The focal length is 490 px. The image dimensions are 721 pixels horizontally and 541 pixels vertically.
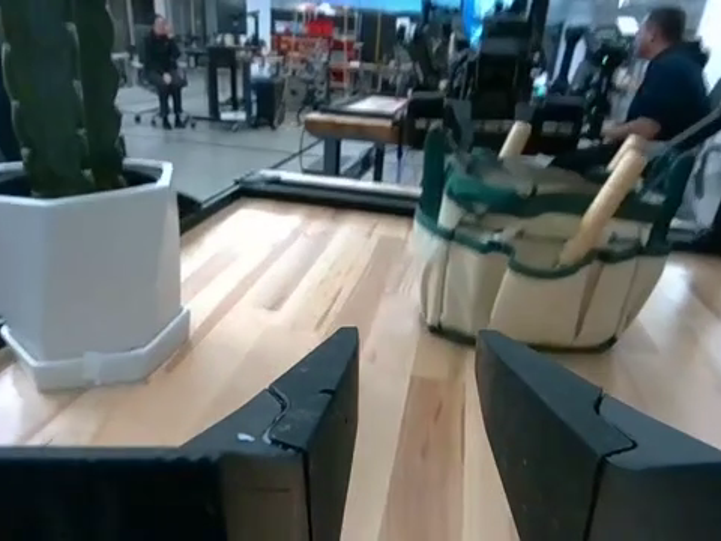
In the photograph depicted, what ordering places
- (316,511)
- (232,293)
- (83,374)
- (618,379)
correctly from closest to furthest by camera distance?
(316,511) < (83,374) < (618,379) < (232,293)

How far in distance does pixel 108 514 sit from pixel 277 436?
0.027 m

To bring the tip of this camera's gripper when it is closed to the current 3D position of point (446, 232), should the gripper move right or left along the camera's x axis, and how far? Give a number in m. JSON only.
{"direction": "right", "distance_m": 0.058}

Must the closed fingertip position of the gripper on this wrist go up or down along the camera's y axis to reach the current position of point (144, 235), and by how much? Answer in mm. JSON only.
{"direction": "up", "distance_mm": 44}

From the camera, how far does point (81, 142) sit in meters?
0.319

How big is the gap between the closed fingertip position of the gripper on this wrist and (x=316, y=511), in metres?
0.048

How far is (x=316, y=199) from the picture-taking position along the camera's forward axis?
0.785 meters

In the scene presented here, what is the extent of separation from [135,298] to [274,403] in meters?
0.315

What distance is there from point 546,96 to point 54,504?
1.865 feet

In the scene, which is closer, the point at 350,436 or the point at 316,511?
the point at 316,511

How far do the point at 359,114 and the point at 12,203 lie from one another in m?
1.668

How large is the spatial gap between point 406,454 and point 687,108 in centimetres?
201.0

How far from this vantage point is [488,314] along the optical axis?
0.421 metres

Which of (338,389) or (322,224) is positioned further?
(322,224)

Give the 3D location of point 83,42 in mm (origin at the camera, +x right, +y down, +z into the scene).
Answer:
(-171, -140, 303)

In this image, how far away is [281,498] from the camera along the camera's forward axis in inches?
2.03

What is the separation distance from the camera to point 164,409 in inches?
13.33

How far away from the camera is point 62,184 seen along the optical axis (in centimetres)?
32.1

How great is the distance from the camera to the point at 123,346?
0.354 m

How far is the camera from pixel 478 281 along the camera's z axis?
0.405 meters

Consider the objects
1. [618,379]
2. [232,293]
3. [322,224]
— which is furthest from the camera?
[322,224]

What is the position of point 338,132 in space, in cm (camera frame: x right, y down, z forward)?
(-7.7, -49.2, 175.0)

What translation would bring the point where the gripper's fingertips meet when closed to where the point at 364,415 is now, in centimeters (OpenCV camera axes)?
(-1.0, 8.3, 23.4)

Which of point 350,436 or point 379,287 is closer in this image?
point 350,436

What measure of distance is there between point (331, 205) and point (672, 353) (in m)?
0.514

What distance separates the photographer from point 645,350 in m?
0.437

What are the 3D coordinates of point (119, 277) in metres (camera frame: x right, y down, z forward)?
(-0.165, 0.005, 0.337)
